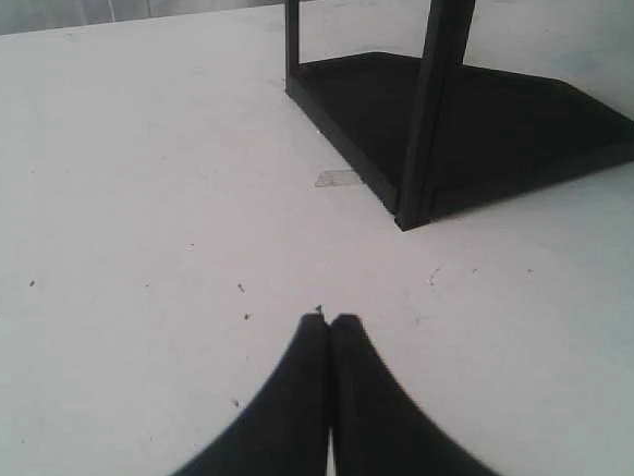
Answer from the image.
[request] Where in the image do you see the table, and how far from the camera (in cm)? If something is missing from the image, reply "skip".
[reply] (x=127, y=190), 44.5 centimetres
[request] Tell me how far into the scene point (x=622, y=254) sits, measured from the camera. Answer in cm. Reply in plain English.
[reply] I'd say 39.2 centimetres.
